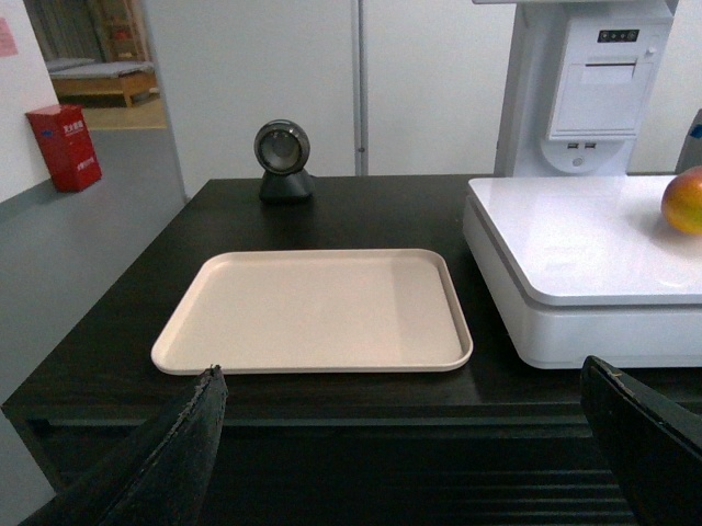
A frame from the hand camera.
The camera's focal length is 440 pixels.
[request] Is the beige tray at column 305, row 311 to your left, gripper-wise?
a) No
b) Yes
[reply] b
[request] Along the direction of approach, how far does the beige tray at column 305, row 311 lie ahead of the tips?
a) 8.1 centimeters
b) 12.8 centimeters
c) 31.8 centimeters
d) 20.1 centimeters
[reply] c
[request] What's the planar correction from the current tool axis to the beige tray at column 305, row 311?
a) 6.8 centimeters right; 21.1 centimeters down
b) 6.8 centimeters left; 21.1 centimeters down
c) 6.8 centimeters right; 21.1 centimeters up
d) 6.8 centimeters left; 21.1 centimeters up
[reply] b
